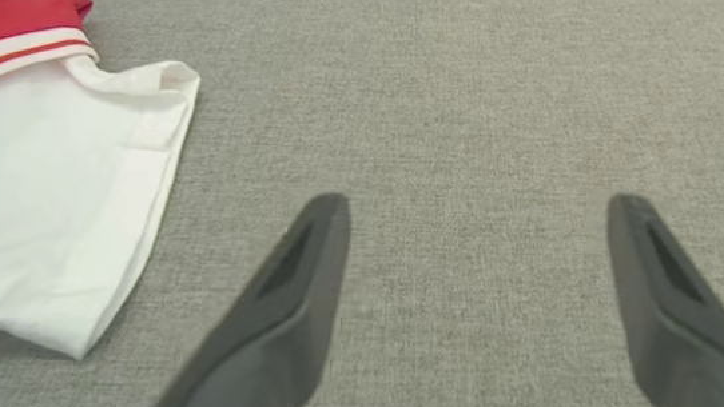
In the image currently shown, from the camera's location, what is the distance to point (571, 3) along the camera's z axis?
307 millimetres

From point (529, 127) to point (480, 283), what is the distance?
7.5 cm

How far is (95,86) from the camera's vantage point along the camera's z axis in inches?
9.96

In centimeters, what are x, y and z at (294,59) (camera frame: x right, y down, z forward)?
(-2.7, -6.0, 27.5)

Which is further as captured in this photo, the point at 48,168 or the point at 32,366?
the point at 48,168

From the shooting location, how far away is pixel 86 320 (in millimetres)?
177

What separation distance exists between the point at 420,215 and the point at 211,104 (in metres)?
0.098

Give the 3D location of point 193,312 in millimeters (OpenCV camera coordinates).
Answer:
(-45, 30, 188)

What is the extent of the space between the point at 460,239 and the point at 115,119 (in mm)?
133

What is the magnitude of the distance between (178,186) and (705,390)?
0.186 metres

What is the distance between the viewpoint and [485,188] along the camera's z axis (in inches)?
8.37

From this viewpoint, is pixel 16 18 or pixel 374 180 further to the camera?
pixel 16 18

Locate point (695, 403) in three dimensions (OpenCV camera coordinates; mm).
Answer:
(38, 23, 70)

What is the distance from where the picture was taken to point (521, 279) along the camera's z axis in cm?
18.6

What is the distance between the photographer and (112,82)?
25.0 cm

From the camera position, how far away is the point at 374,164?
0.224 meters

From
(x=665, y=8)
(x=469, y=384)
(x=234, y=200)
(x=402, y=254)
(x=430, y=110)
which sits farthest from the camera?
(x=665, y=8)

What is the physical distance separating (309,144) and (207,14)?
116 millimetres

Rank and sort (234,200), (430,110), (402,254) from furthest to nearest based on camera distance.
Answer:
(430,110)
(234,200)
(402,254)

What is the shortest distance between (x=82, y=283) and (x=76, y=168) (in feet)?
0.182

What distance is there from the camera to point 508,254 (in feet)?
0.632

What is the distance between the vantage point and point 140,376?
176 millimetres
